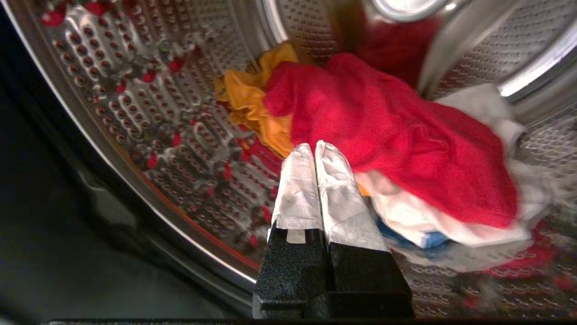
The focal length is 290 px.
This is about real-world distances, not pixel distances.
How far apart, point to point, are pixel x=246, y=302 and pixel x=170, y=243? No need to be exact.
80 millimeters
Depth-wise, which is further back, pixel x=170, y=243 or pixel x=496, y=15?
pixel x=496, y=15
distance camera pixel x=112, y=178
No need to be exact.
217 millimeters
